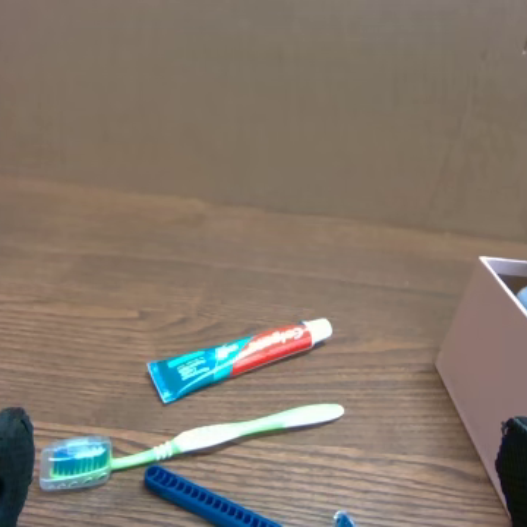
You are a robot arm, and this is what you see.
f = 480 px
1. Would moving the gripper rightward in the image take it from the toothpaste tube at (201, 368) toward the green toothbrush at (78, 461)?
no
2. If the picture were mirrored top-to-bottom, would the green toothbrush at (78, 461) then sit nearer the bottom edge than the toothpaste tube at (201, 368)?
no
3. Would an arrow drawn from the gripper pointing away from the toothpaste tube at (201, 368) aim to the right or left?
right
